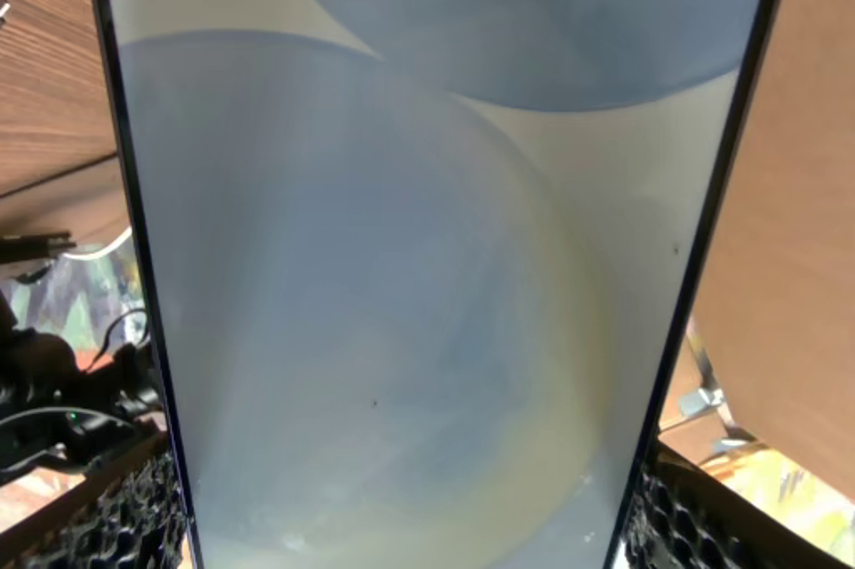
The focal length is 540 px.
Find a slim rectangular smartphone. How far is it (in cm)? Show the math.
Pixel: (426, 140)
Edges: (142, 268), (700, 268)
Size in the image = 700 - 142 = 558 px
Actual size ≈ 7.7 cm
Distance = focal length * actual size / size in the image = 540 * 7.7 / 558 = 7.5 cm
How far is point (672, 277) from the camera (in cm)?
7.4
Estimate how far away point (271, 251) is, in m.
0.075
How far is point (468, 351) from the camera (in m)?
0.079
